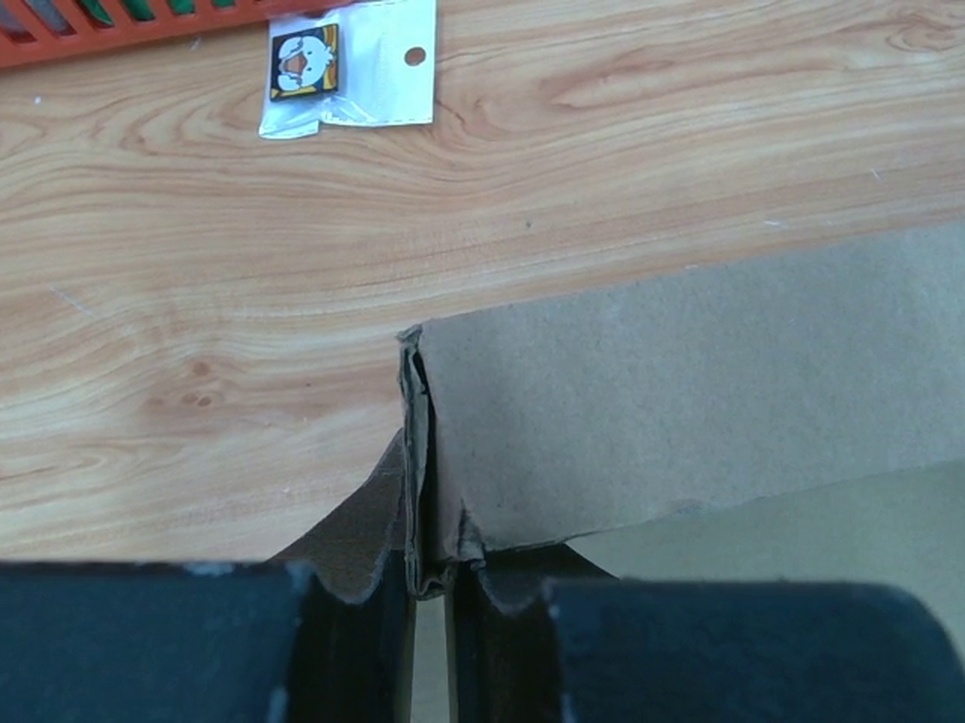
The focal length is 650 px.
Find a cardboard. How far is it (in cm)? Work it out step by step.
Pixel: (712, 387)
Edge pixels: (714, 266), (758, 497)
Span in the image = √((758 − 714)² + (497 − 266)²) = 235 px
True span ≈ 2.8 cm
Distance from the camera = focal length × true span ÷ span in the image = 650 × 2.8 ÷ 235 = 7.7 cm
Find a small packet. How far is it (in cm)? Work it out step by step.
Pixel: (353, 53)
Edge pixels: (267, 76), (435, 58)
Span in the image = √((435 − 267)² + (76 − 58)²) = 169 px
True span ≈ 6.1 cm
Distance from the camera = focal length × true span ÷ span in the image = 650 × 6.1 ÷ 169 = 23.5 cm
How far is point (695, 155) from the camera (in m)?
0.23
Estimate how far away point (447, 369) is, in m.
0.08
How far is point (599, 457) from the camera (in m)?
0.08
